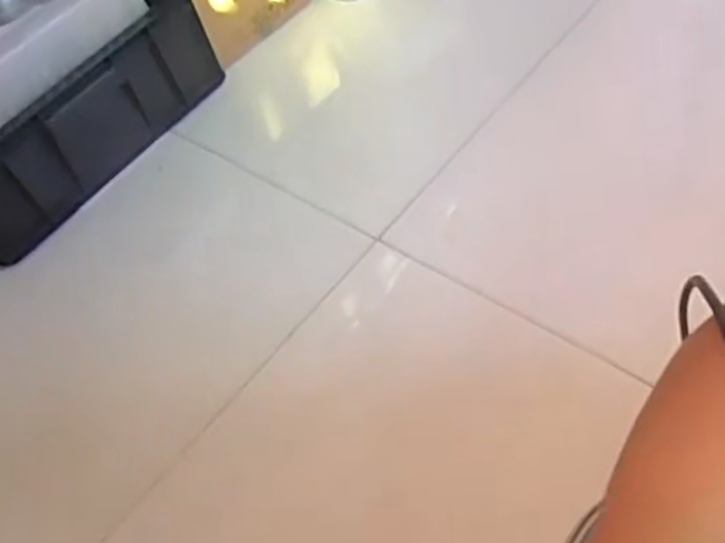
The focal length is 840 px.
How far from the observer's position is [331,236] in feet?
3.314

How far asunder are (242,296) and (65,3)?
385 mm

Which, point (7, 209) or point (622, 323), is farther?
point (7, 209)

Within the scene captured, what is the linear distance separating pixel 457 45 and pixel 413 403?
0.695m

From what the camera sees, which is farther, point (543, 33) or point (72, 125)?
point (543, 33)

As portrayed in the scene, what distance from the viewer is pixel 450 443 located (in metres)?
0.836

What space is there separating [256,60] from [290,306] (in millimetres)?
424

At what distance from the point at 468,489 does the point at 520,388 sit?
11.9cm

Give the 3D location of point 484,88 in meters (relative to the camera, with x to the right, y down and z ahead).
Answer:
(0.204, -0.300, 1.369)

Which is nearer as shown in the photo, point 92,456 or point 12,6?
point 92,456

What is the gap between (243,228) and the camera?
3.454 ft

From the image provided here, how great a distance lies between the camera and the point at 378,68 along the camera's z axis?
52.36 inches

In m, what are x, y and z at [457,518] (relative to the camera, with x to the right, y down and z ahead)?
(0.093, 0.237, 0.795)

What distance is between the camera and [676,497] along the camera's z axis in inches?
12.26

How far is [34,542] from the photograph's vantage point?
2.826ft

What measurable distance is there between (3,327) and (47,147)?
218 mm

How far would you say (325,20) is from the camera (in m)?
1.283

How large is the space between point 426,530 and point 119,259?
0.493 metres

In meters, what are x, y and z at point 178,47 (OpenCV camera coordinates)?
(-0.229, -0.286, 1.120)

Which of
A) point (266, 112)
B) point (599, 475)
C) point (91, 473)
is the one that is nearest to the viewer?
point (599, 475)

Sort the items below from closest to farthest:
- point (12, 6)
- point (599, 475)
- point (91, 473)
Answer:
point (599, 475), point (91, 473), point (12, 6)

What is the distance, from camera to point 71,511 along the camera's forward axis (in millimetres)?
872

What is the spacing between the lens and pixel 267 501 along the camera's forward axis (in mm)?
832
